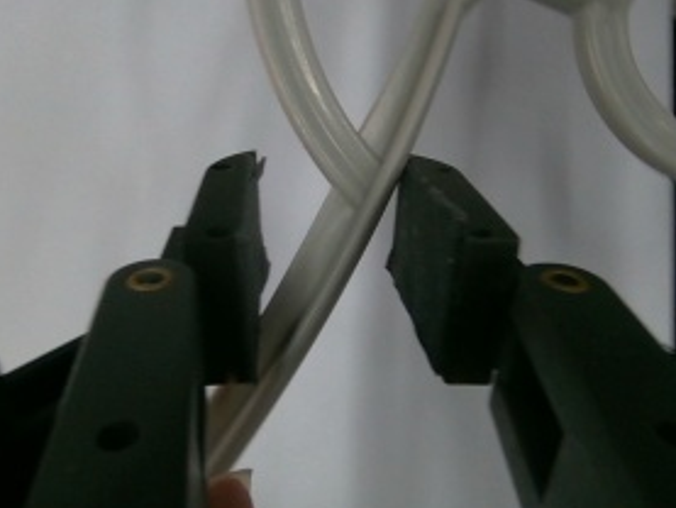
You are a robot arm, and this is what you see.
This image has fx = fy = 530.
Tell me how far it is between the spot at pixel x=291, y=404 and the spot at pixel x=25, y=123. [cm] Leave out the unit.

16.1

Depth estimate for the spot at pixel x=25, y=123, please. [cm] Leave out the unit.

21.3

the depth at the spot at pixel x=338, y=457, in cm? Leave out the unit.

20.0

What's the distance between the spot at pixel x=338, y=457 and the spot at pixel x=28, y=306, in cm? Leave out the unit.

13.6

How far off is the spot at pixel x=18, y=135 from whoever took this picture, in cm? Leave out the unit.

21.2

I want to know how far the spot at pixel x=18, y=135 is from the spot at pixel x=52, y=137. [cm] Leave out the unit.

1.5

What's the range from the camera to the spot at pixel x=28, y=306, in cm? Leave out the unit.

20.3

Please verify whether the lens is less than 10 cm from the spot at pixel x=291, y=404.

No

